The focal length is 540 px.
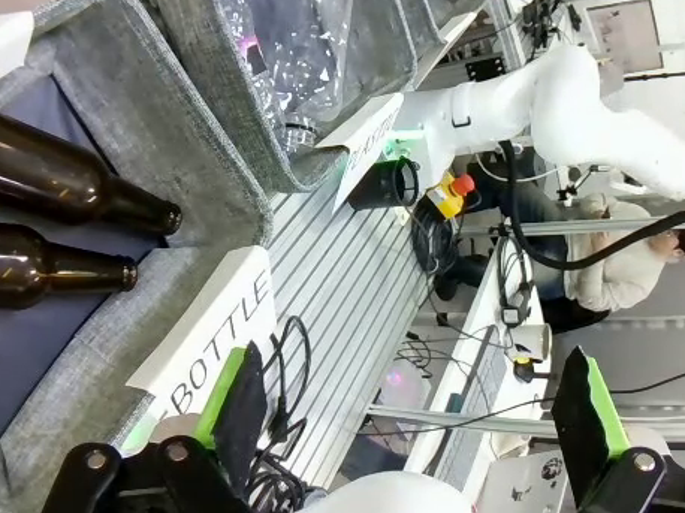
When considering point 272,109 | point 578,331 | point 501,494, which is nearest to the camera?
point 272,109

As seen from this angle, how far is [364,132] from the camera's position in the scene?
541 mm

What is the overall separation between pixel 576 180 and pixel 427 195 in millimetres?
1338

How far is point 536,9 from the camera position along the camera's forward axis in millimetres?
2004

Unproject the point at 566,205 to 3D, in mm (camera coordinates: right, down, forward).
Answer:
(949, -217, 2155)

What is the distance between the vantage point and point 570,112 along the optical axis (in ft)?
2.453

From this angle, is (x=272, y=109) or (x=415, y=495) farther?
(x=272, y=109)

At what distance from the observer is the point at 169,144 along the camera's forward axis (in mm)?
383

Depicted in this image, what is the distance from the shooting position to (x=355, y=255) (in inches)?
36.65

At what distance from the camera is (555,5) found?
2322 millimetres

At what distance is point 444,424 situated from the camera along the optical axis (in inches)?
33.80

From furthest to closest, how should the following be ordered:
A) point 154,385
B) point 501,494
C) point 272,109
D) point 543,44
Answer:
point 543,44 > point 501,494 > point 272,109 > point 154,385

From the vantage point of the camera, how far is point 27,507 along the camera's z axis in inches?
10.10

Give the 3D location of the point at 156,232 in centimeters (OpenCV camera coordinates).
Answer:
(-15.0, -1.9, 41.7)

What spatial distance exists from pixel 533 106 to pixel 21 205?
0.739m

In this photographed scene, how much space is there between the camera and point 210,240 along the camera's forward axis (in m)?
0.426

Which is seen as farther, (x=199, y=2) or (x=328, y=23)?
(x=328, y=23)

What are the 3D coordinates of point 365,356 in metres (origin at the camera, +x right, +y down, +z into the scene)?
(0.040, 0.178, 0.945)

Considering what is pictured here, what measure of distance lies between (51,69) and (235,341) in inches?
9.52

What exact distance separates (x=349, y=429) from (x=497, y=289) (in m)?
0.516

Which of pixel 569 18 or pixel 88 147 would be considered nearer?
pixel 88 147

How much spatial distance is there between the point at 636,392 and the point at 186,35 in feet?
9.905

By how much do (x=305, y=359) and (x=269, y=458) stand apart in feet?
0.555
